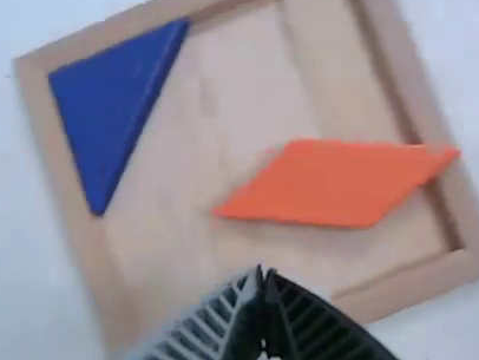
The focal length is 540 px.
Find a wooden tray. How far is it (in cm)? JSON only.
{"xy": [297, 48], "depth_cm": 16.3}
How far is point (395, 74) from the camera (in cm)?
15.5
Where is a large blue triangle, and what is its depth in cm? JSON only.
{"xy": [106, 91], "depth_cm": 17.0}
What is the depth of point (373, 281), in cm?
15.9
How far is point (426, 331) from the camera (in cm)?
15.6
